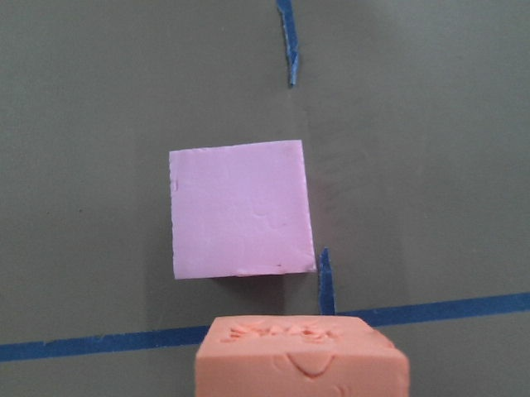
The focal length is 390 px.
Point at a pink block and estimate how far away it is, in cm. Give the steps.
Position in the image: (240, 206)
Endpoints: (172, 216), (308, 205)
Size in the image = √((308 − 172)² + (216 − 205)²) = 136 px
Physical size ≈ 6.0 cm
Depth = focal length × physical size ÷ size in the image = 390 × 6.0 ÷ 136 = 17.2 cm
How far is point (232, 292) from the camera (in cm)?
21.9
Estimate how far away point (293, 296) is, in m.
0.216
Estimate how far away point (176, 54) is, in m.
0.248
